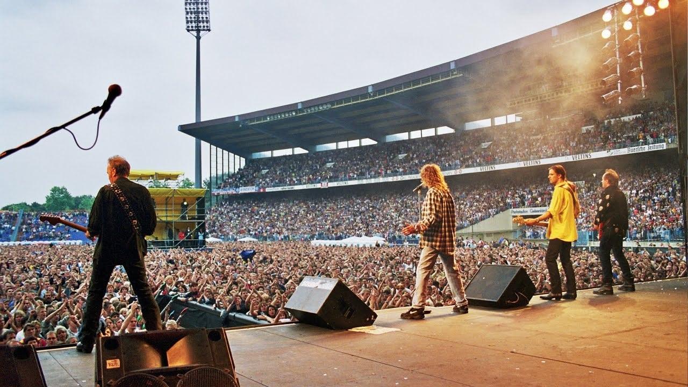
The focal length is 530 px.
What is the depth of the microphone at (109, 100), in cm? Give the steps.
Opposite edges: (121, 88), (98, 117)
Real size across the view: about 15.7 cm
Size in the image = sqrt((121 - 98)^2 + (117 - 88)^2) = 37 px
Distance from the camera = focal length * real size / size in the image = 530 * 15.7 / 37 = 224.9 cm
